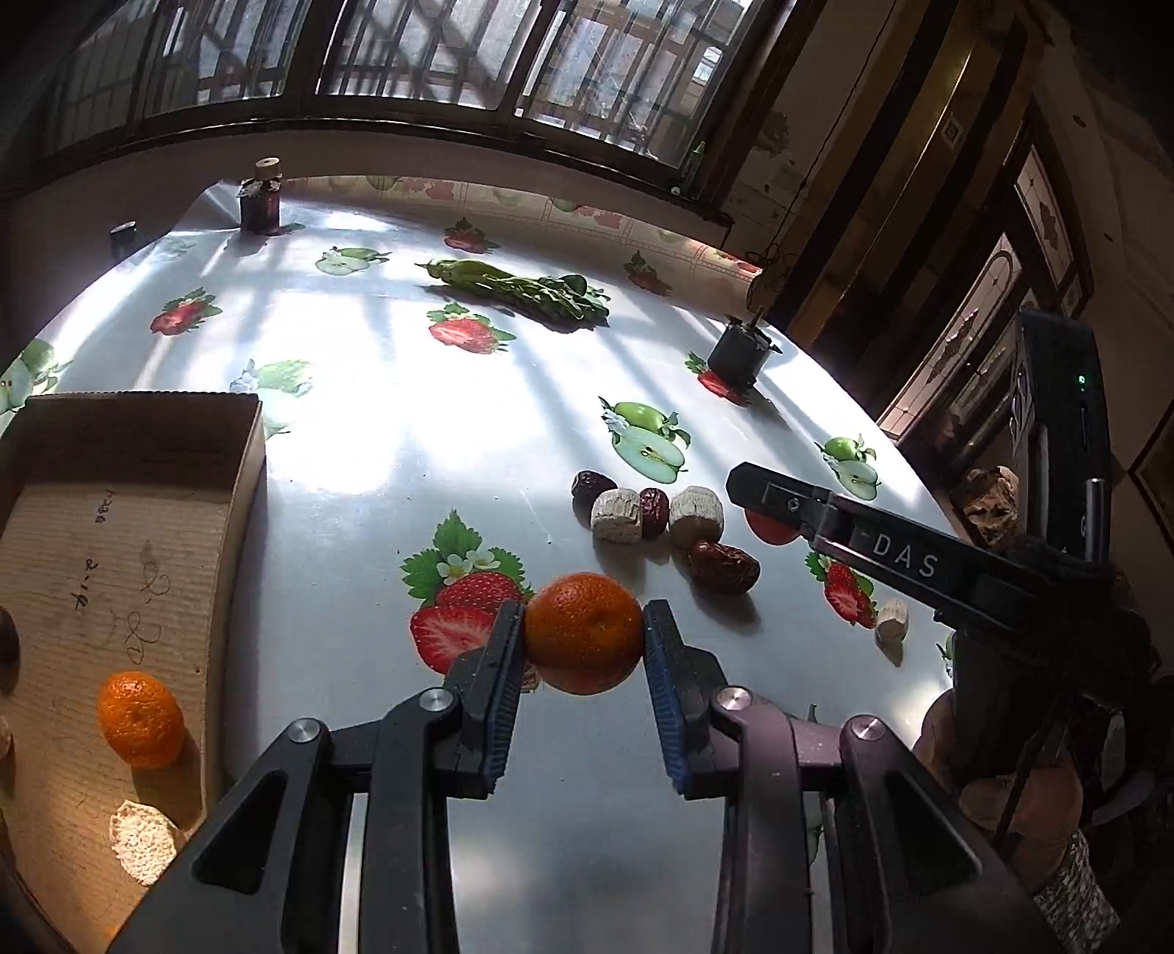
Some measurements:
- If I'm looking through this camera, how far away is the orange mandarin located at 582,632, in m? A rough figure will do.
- 0.11m.
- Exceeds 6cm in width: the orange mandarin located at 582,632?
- No.
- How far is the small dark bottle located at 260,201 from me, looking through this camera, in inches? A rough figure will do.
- 14in.
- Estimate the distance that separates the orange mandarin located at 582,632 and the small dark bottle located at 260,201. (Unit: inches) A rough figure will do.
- 24in.
